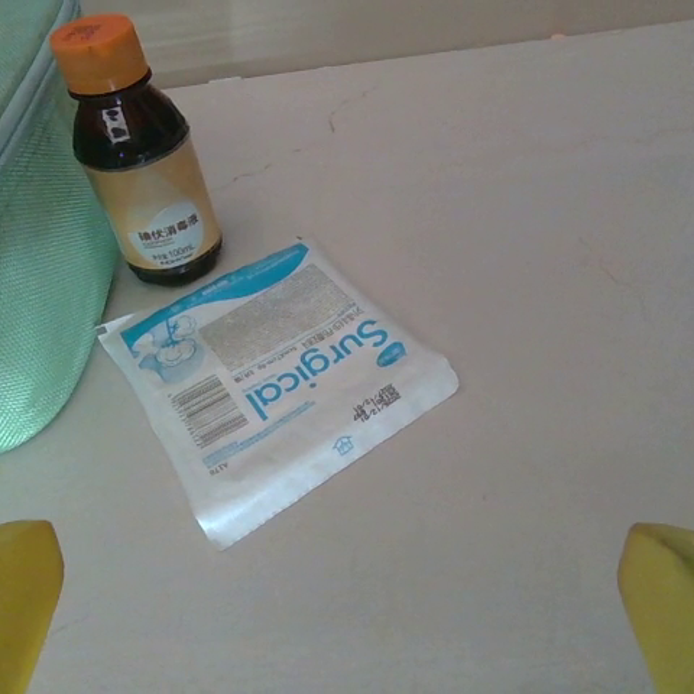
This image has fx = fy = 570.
(1) After rotating the frame by 180°, which direction from the white-and-blue surgical packet located at [278, 376], right or left, would you look to find the orange cap located at [101, 55]?
A) right B) left
Solution: A
(2) In photo terms, if a rope tied to the orange cap located at [101, 55] is pulled rightwards, does the orange cap located at [101, 55] move toward the centre or away from the centre?
A) toward the centre B) away from the centre
Solution: A
(3) Discarding the one that sits higher in the picture, which of the orange cap located at [101, 55] or the white-and-blue surgical packet located at [278, 376] is kept?
A) the orange cap B) the white-and-blue surgical packet
Solution: B
